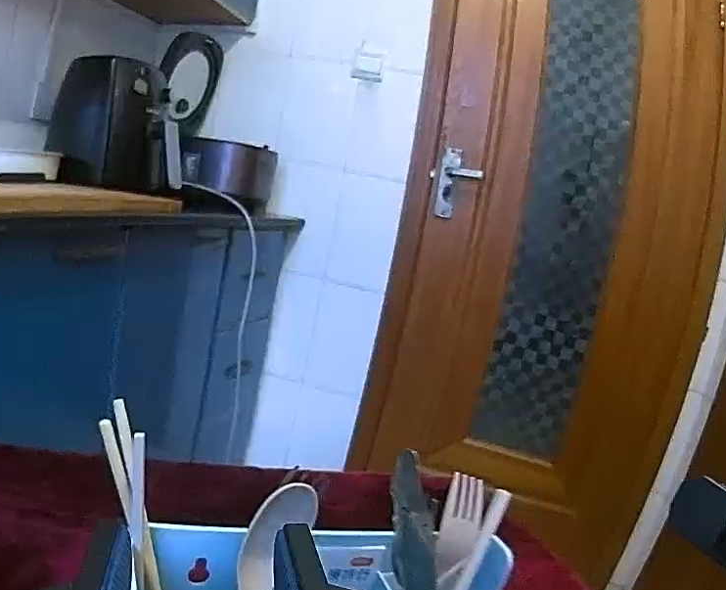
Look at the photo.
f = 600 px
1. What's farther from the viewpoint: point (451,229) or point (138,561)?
Point (451,229)
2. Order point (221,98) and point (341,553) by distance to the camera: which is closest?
Point (341,553)
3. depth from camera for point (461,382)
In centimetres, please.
Approx. 156 cm
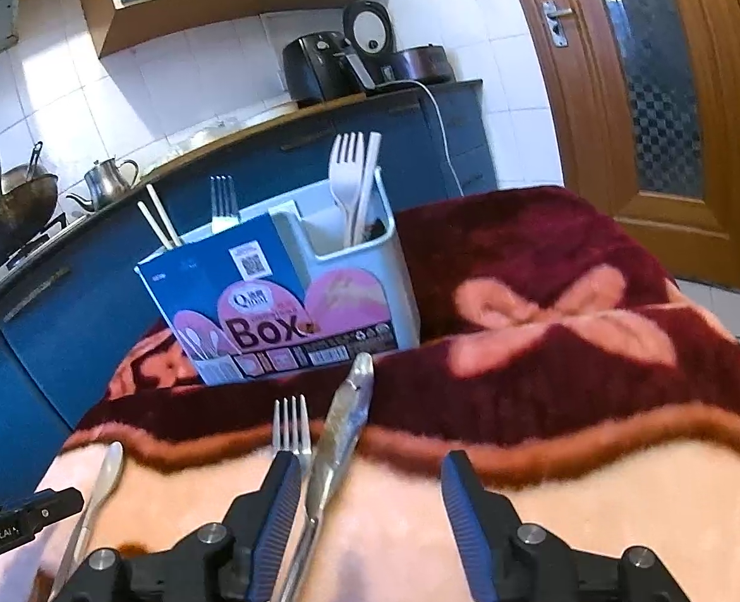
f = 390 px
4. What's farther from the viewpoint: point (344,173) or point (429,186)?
Point (429,186)
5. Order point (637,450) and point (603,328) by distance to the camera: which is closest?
Point (637,450)
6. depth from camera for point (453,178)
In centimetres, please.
Approx. 128 cm
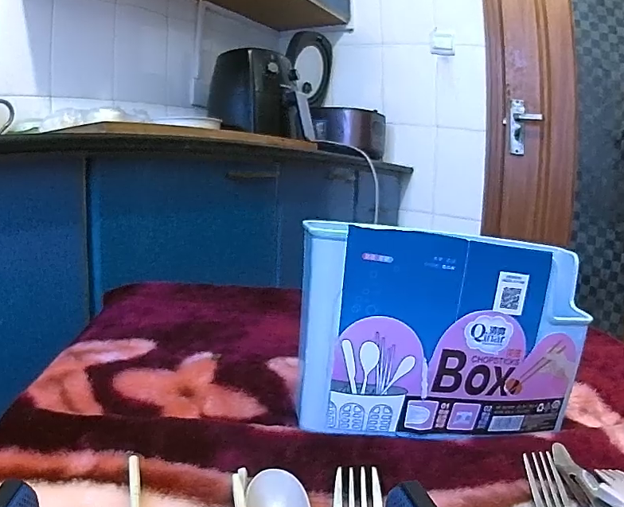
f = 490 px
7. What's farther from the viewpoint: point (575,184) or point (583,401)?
Point (575,184)
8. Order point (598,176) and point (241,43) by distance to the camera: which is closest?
Point (598,176)
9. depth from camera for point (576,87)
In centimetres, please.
Approx. 134 cm
